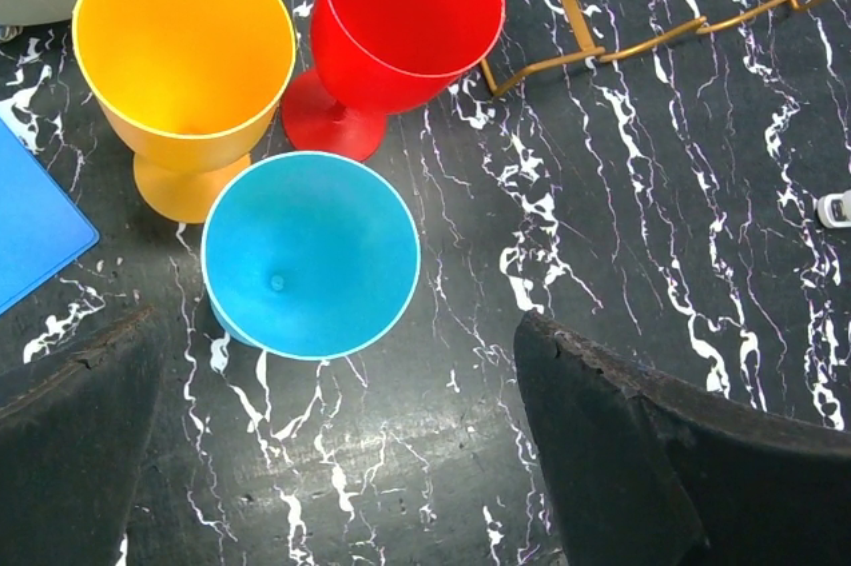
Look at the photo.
Someone faces the lens and wants the red goblet at pixel <408, 11>. Starting from the yellow goblet at pixel <183, 38>, which way should they reach, their left or right?
(1) right
(2) left
-> (2) left
Using only one horizontal arrow key, which one, right or left, walks a crosshair from the yellow goblet at pixel <183, 38> onto the red goblet at pixel <408, 11>?
(1) right
(2) left
-> (1) right
